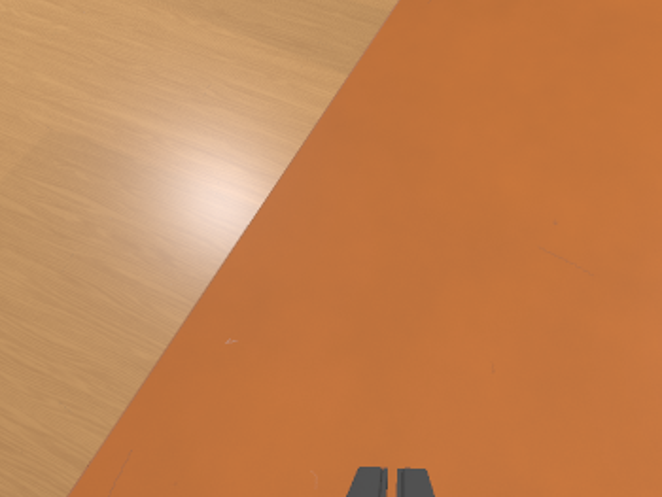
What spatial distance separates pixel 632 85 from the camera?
259 mm

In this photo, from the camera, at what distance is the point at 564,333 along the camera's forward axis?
21.3 centimetres

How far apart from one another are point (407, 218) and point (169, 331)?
734mm

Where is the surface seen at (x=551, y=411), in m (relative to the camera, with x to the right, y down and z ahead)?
(0.081, 0.059, 0.202)

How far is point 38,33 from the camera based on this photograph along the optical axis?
128.1 centimetres

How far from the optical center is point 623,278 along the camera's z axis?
218mm

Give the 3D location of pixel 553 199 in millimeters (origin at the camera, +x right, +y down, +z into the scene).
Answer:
(99, -22, 239)

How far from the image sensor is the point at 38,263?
3.321 ft

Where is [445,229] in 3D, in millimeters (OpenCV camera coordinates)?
(51, -9, 242)

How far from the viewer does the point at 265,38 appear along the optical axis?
1175 millimetres

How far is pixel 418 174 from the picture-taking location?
0.26m

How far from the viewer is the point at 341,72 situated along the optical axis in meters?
1.10

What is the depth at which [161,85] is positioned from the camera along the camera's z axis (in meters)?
1.16
